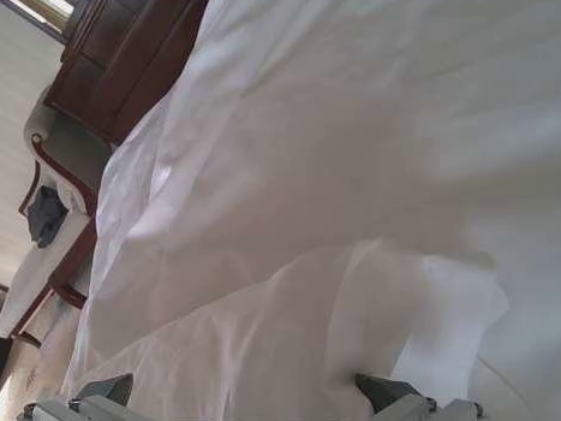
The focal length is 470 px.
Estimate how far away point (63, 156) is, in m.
2.924
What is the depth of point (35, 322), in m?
4.550
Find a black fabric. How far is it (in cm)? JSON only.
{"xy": [48, 212], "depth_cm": 331.7}
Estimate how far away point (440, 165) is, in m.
0.298
